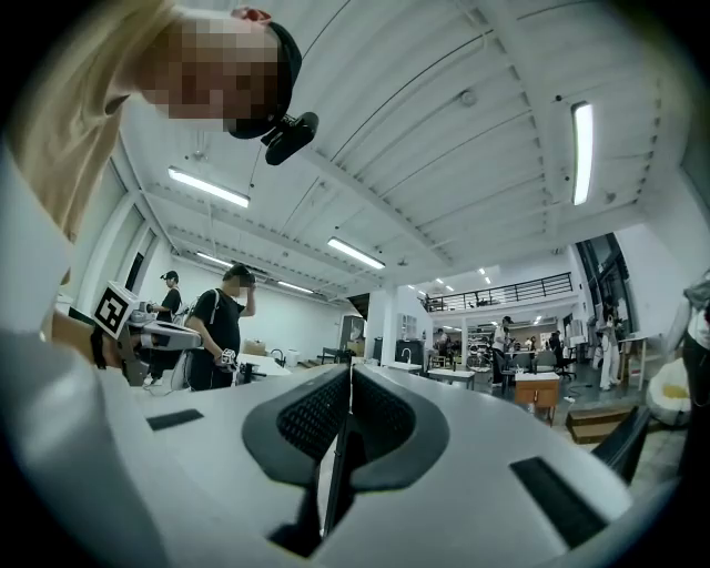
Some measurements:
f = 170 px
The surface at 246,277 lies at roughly 1.220 m from the camera.
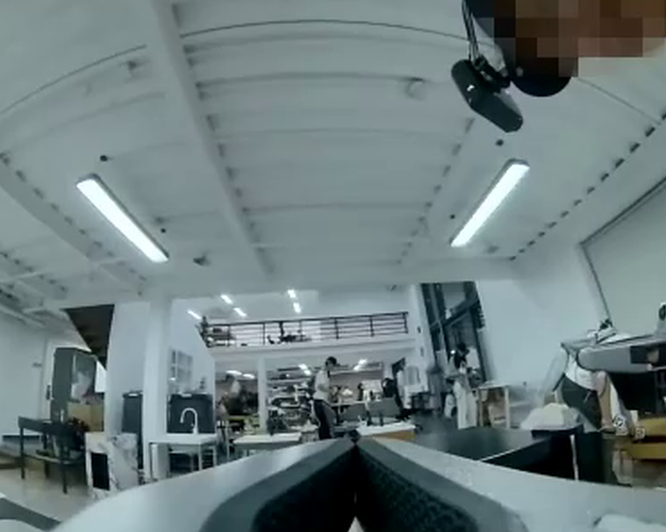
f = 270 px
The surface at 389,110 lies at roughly 1.844 m from the camera.
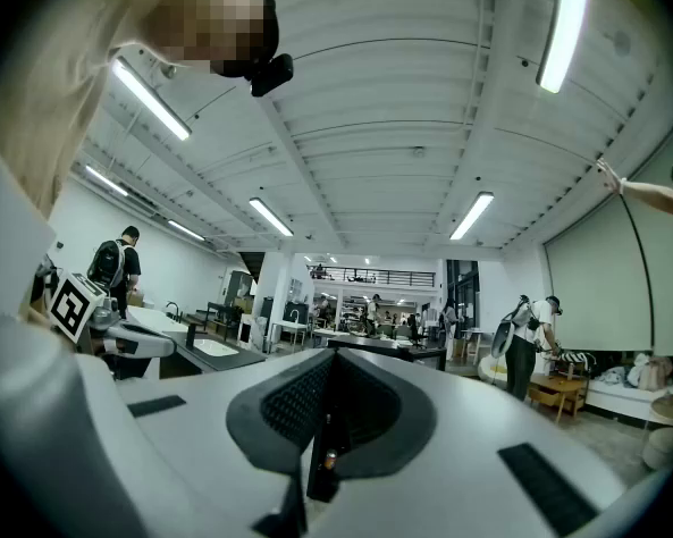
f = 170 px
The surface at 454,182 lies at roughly 1.884 m from the camera.
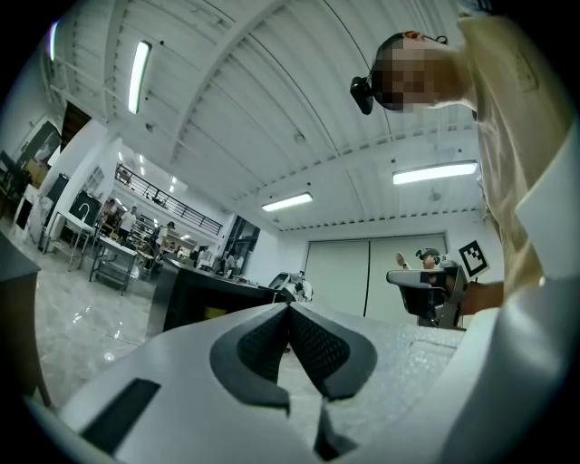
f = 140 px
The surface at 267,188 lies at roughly 2.932 m from the camera.
